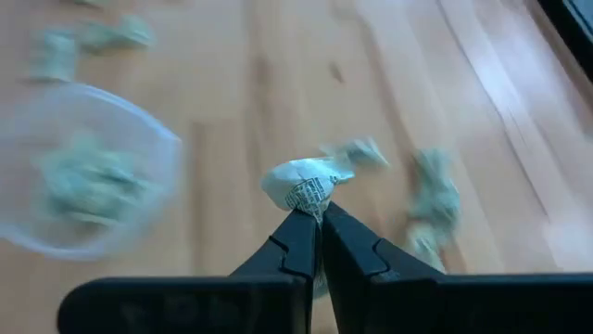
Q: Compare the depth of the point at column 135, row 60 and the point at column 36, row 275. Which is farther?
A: The point at column 135, row 60 is the farther one.
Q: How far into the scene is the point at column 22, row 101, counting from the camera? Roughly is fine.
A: It's roughly 217 mm from the lens.
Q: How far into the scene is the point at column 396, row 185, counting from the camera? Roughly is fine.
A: Around 230 mm.
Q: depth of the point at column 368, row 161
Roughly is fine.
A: Roughly 233 mm.
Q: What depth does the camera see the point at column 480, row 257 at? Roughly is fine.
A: About 216 mm.
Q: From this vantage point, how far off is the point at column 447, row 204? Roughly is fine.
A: 206 mm from the camera.
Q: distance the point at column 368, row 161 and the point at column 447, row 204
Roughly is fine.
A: Approximately 63 mm.
